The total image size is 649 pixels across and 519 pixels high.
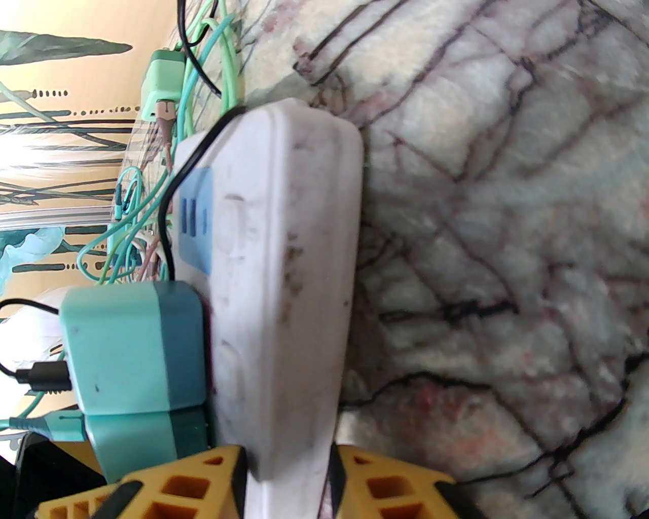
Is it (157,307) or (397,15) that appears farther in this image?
(157,307)

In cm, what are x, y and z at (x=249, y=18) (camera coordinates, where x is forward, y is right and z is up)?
(13.4, -2.2, 12.2)

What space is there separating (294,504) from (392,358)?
0.214ft

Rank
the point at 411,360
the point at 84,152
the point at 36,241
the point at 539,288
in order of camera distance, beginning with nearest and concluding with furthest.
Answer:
1. the point at 539,288
2. the point at 411,360
3. the point at 84,152
4. the point at 36,241

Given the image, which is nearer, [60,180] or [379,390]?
[379,390]

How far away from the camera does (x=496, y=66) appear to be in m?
0.052

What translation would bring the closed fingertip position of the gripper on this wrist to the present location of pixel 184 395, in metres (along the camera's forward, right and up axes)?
(0.016, -0.039, 0.004)

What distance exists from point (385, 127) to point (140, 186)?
31.3 cm

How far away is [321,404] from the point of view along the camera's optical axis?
0.296ft

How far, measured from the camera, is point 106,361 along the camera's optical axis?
0.090 metres

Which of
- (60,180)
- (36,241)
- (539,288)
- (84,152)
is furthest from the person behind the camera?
(36,241)

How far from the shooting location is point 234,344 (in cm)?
9.0

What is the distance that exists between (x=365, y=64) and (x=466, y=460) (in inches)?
4.28

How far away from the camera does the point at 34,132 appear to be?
1.187 feet

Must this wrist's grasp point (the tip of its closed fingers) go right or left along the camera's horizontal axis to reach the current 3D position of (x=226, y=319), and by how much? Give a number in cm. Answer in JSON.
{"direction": "left", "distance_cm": 2.1}

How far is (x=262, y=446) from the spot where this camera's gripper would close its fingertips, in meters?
0.012

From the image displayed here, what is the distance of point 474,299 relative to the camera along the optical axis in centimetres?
6.5

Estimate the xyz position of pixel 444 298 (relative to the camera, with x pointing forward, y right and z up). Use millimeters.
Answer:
(71, 34, -8)

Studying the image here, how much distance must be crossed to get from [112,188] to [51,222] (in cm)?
19.5

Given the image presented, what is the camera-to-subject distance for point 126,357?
93 mm

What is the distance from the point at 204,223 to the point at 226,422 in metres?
0.064

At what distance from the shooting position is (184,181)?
0.120m

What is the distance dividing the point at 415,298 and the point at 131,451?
10.7 cm

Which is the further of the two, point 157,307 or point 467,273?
point 157,307

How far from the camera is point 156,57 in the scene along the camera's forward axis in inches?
7.67

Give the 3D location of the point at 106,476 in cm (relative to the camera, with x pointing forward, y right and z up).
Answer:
(9.3, -7.1, -8.1)

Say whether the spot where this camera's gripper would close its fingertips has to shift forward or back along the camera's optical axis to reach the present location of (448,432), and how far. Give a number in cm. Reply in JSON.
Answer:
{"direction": "back", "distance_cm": 2.1}
